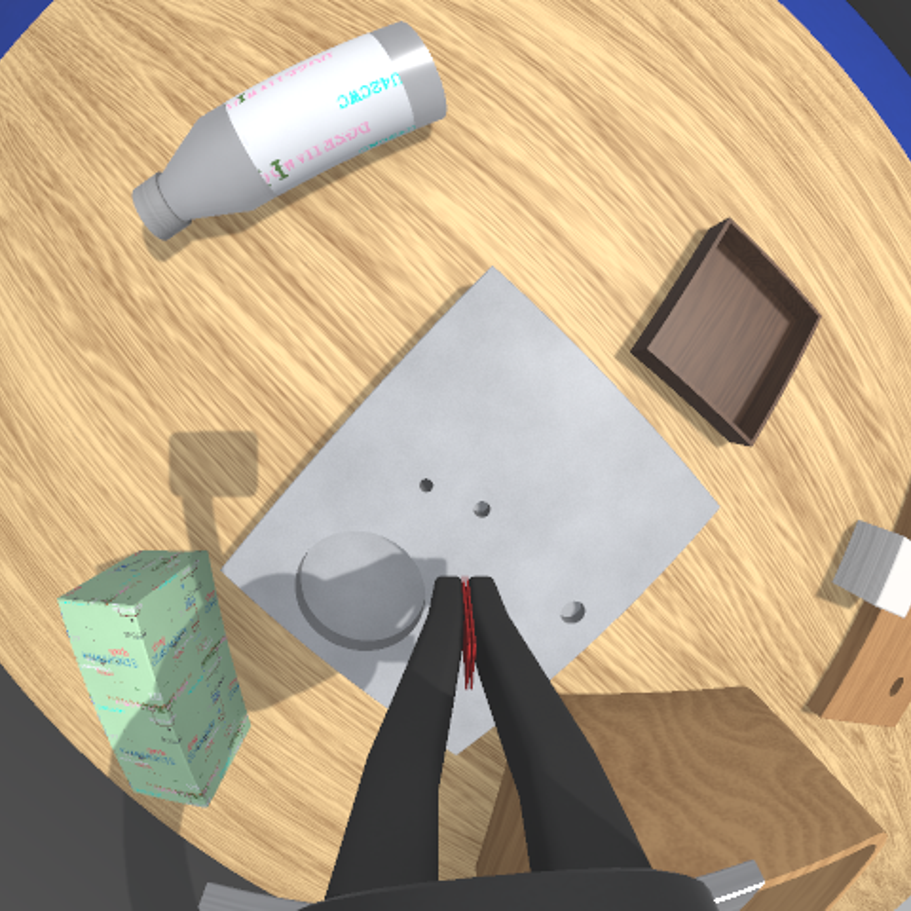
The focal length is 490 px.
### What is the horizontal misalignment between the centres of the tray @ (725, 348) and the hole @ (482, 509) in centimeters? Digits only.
14.4

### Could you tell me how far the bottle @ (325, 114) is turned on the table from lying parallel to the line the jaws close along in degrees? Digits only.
27

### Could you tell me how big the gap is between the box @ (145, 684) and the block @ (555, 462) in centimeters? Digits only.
2.0

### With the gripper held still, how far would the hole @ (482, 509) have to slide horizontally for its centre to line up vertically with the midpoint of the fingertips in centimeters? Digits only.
2.3

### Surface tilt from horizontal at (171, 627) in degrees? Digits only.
90

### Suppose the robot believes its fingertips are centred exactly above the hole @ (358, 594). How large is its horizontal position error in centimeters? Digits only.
4.4

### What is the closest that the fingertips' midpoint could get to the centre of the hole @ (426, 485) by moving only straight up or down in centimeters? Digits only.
3.4

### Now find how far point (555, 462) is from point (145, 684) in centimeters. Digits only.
18.7

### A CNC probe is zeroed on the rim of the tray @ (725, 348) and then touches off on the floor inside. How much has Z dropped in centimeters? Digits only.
1.8

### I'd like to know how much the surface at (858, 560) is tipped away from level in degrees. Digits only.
90

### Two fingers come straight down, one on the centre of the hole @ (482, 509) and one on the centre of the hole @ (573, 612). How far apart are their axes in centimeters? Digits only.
6.1

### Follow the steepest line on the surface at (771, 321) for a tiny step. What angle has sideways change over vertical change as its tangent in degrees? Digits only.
90

